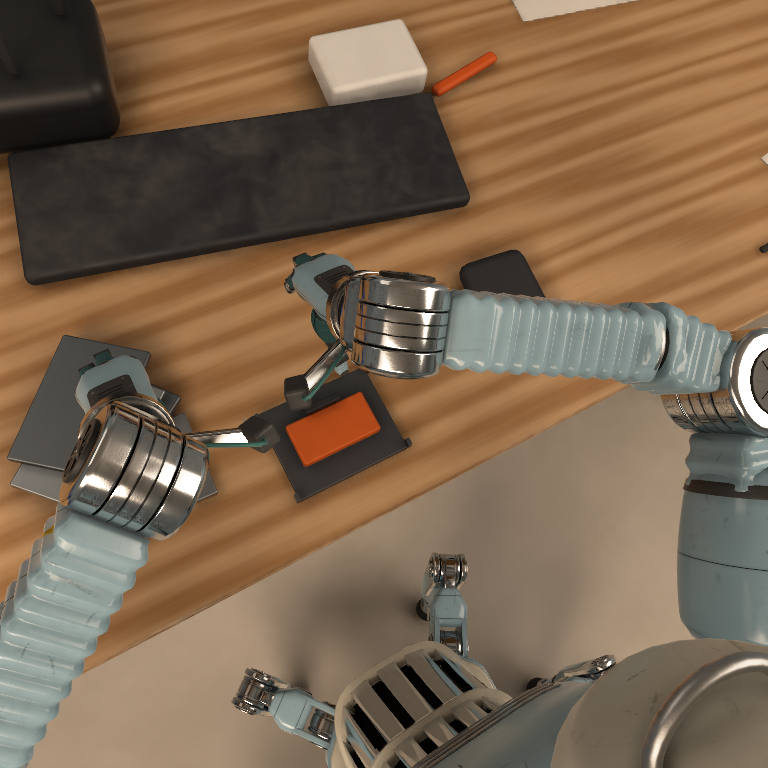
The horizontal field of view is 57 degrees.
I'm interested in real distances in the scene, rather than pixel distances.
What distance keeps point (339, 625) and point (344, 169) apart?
0.94 meters

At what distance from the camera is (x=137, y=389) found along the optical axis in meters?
0.53

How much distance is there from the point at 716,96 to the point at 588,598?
1009 mm

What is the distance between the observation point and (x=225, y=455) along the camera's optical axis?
0.78 metres

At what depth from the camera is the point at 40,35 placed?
82.5cm

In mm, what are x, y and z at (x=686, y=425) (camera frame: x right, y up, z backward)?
(277, -38, -645)

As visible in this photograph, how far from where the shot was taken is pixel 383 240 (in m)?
0.90

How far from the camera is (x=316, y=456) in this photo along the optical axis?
766mm

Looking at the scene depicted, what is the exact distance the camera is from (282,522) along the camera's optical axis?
2.495 feet

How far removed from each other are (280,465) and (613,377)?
38.0 cm

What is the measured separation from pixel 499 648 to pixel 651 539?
431mm

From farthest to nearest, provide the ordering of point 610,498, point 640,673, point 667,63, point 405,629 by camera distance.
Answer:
1. point 610,498
2. point 405,629
3. point 667,63
4. point 640,673

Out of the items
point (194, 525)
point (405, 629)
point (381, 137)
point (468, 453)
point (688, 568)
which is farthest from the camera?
point (405, 629)

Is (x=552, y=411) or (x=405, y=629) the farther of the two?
(x=405, y=629)

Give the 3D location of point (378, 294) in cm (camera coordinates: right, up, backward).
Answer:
(-0.4, 6.1, -48.2)

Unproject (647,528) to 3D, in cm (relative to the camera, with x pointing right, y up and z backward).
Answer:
(59.6, -32.7, -159.3)

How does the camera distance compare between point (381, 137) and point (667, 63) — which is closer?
point (381, 137)

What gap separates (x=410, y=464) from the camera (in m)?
0.80

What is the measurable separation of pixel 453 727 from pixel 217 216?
2.396 ft

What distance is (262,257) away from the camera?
2.855ft

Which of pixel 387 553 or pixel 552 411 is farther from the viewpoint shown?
pixel 387 553

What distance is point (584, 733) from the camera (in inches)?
11.63

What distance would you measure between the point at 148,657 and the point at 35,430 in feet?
2.69
